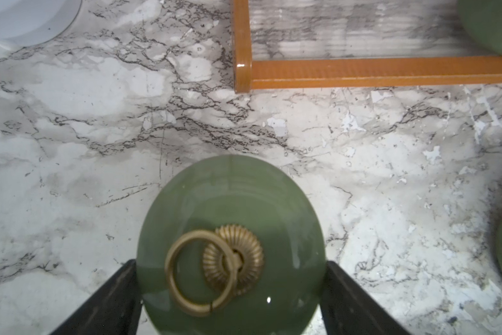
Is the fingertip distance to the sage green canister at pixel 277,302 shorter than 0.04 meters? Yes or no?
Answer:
yes
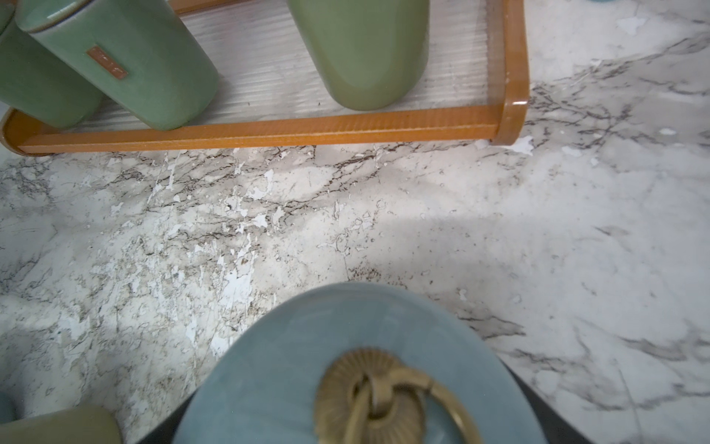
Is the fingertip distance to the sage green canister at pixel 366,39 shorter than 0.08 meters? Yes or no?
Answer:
no
